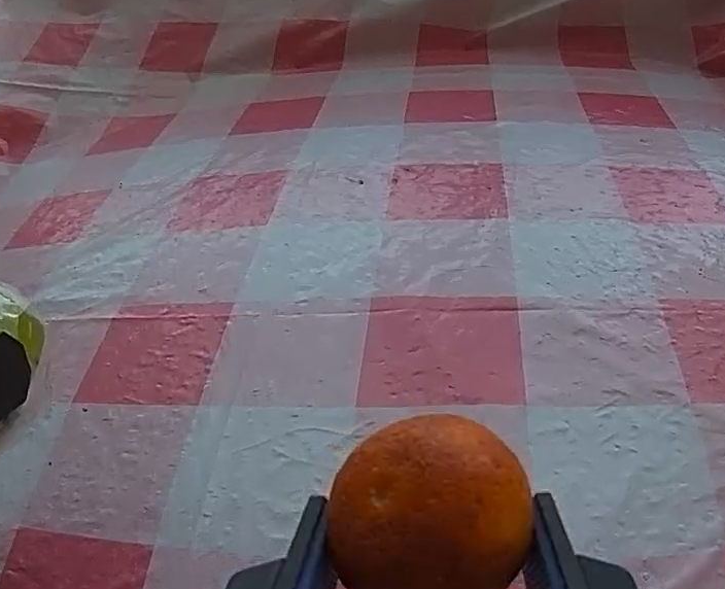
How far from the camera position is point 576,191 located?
300mm

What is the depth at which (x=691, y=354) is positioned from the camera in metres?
0.21

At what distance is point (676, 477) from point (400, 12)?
0.43 m

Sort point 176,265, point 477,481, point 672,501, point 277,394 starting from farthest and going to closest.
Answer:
point 176,265 > point 277,394 > point 672,501 > point 477,481

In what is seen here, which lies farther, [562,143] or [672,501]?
[562,143]

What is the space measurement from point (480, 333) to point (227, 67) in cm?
35.8

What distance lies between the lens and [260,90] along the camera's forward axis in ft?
1.50

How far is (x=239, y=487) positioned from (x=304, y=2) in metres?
0.43

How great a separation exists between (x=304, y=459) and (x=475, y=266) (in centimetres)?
11.2

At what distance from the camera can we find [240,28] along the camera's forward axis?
1.618 feet

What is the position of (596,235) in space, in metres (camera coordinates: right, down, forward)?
(0.103, -0.028, 0.269)

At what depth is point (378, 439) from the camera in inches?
4.30

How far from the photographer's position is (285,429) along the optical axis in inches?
8.09

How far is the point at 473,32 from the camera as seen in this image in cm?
48.0

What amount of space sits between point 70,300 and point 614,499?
0.25 meters

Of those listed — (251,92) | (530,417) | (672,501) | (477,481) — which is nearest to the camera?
(477,481)

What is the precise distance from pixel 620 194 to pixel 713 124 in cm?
13.1

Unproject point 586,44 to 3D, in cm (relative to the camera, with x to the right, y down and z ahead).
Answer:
(17.4, -20.5, 46.2)

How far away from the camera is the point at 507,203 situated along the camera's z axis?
29.6cm

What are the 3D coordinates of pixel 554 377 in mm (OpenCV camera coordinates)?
(65, 28, 208)

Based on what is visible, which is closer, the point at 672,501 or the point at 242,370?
the point at 672,501

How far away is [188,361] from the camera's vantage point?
237 mm

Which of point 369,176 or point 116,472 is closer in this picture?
point 116,472
